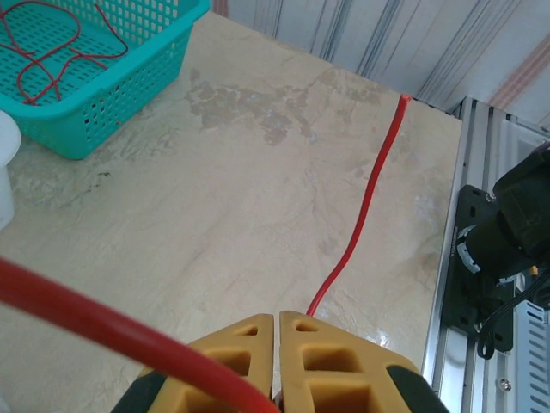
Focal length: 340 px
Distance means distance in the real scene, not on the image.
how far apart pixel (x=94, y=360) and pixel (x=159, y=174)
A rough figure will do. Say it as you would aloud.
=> One hundred ninety-two millimetres
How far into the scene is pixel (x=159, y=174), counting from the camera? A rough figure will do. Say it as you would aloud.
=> Three hundred seventy-three millimetres
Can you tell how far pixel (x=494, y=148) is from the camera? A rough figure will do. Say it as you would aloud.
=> Five hundred three millimetres
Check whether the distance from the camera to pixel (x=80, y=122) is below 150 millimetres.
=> No
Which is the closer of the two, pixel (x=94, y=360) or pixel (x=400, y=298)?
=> Pixel (x=94, y=360)
